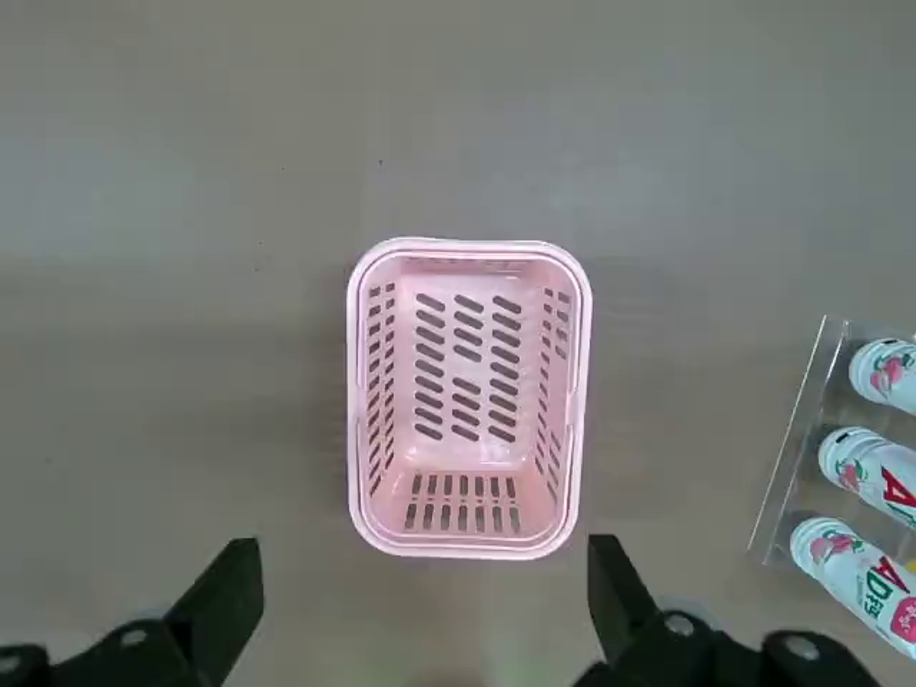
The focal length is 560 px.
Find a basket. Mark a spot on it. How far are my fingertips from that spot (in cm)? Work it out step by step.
Where the fingertips would meet: pixel (429, 540), depth ≈ 15.6 cm
Basket: pixel (468, 332), depth ≈ 60.4 cm
Forward = object depth - fingertip depth = 60.4 - 15.6 = 44.8 cm
Right of the fingertips ≈ 1.8 cm
Down from the fingertips ≈ -6.9 cm
Straight-line distance = sqrt(forward^2 + right^2 + down^2) = sqrt(44.8^2 + 1.8^2 + (-6.9)^2) = 45.4 cm
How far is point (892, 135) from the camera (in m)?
0.564
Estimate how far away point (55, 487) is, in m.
0.645
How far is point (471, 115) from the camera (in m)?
0.569
